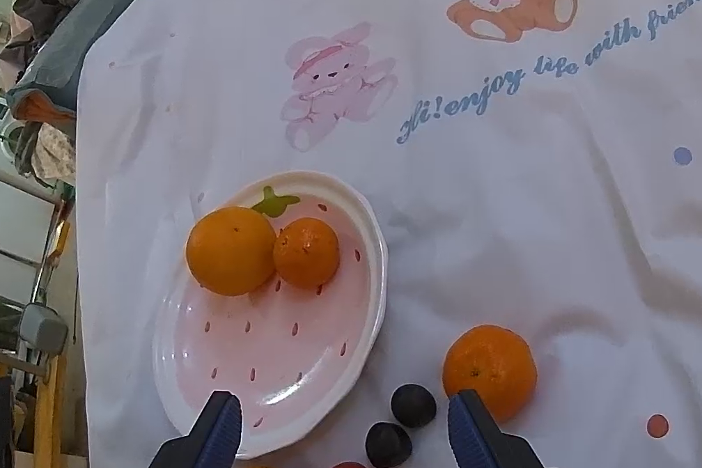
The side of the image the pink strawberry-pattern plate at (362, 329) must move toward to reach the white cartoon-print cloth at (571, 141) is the right.
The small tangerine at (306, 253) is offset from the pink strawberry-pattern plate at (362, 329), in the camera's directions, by 1.3 in to the left, 1.7 in up and 0.9 in forward.
